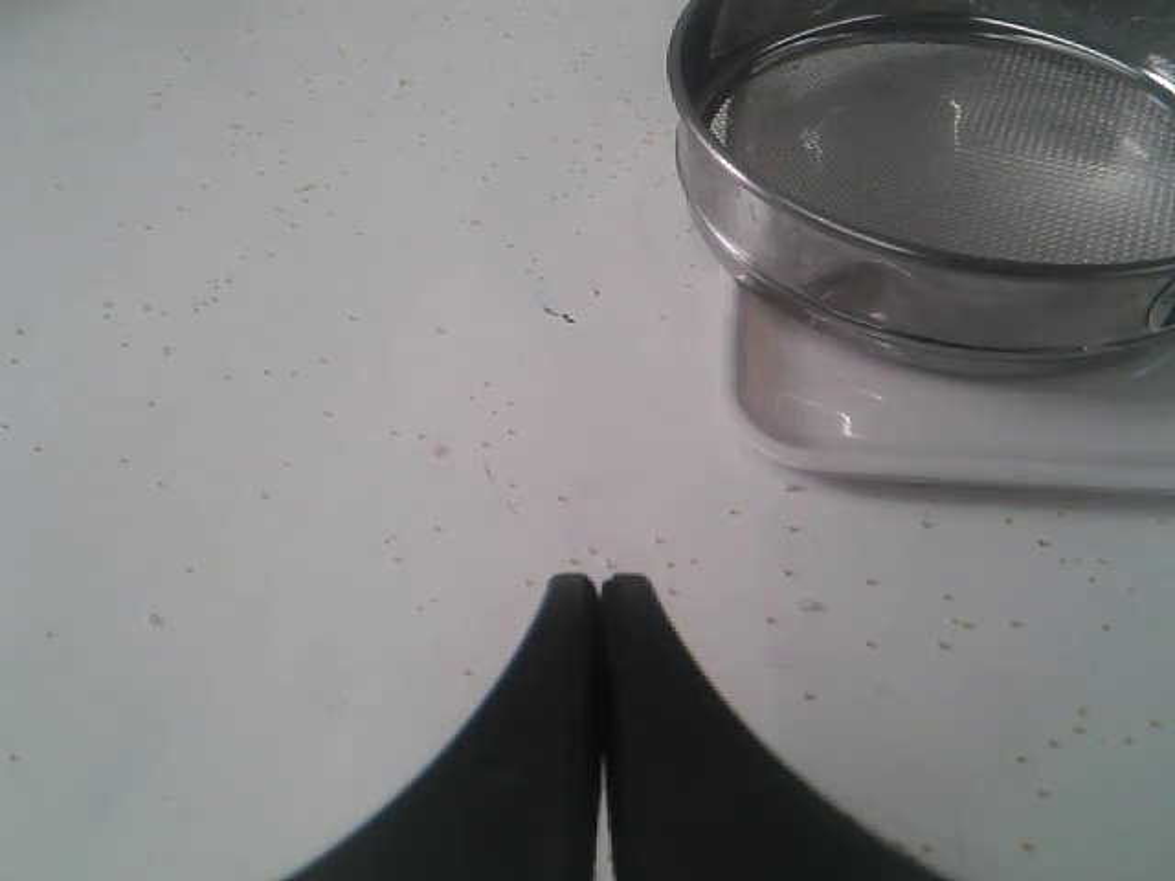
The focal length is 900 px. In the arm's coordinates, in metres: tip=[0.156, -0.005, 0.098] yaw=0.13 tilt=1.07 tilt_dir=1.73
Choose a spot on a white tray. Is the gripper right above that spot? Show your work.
White tray: at (827, 408)
Going straight down, the gripper lands at: (615, 867)
Gap right in the picture ≈ 0.069 m
Gap up in the picture ≈ 0.128 m
Picture right, in the arm's axes = (cos(yaw), sin(yaw)) = (cos(0.13), sin(0.13)) = (0.992, 0.130)
Picture up, in the arm's axes = (-sin(yaw), cos(yaw)) = (-0.130, 0.992)
Move = gap right * picture right + gap up * picture up = 0.069 * (0.992, 0.130) + 0.128 * (-0.130, 0.992) = (0.052, 0.136) m
Target = tip + move = (0.156, -0.005) + (0.052, 0.136) = (0.208, 0.131) m
Distance to move = sqrt(0.052^2 + 0.136^2) = 0.146 m
Lined up (within 0.02 m)? 0.146 >= 0.02, so no
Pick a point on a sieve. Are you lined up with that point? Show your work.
Sieve: at (940, 175)
Going straight down, the gripper lands at: (615, 867)
Gap right in the picture ≈ 0.124 m
Gap up in the picture ≈ 0.223 m
Picture right, in the arm's axes = (cos(yaw), sin(yaw)) = (cos(0.13), sin(0.13)) = (0.992, 0.130)
Picture up, in the arm's axes = (-sin(yaw), cos(yaw)) = (-0.130, 0.992)
Move = gap right * picture right + gap up * picture up = 0.124 * (0.992, 0.130) + 0.223 * (-0.130, 0.992) = (0.094, 0.237) m
Target = tip + move = (0.156, -0.005) + (0.094, 0.237) = (0.250, 0.232) m
Distance to move = sqrt(0.094^2 + 0.237^2) = 0.255 m
Lined up (within 0.02 m)? 0.255 >= 0.02, so no
